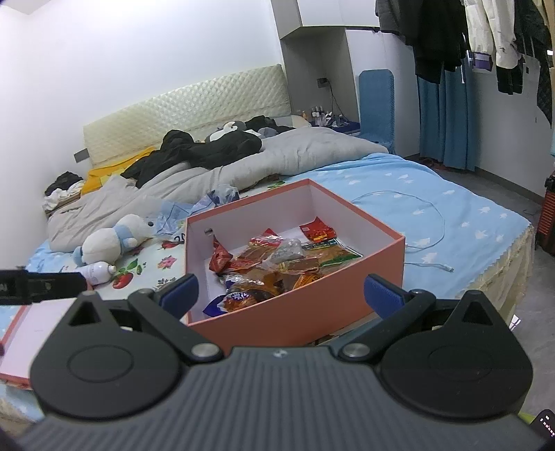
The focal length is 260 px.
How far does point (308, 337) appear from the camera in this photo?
0.328m

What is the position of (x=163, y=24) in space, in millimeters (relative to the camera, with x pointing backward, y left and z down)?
(-1561, 994, -1616)

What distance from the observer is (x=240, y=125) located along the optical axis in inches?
66.28

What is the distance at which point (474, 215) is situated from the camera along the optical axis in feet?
1.680

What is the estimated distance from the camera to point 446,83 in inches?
63.02

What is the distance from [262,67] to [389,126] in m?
1.143

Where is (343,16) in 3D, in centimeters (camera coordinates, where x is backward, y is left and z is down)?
(-146.5, -46.7, -149.2)

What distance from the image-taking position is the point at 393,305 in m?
0.093

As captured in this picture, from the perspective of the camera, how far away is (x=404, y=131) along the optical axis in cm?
209.6

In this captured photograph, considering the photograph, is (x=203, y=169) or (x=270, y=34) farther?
(x=270, y=34)

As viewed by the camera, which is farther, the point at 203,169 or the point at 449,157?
the point at 449,157

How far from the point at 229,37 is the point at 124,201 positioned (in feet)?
5.574

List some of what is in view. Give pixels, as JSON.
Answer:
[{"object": "pale cable", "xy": [444, 226]}]

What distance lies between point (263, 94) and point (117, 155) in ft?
4.355

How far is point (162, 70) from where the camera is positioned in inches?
68.21

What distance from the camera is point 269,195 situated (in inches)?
23.48

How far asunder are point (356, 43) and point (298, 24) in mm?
476

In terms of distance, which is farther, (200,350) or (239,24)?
(239,24)
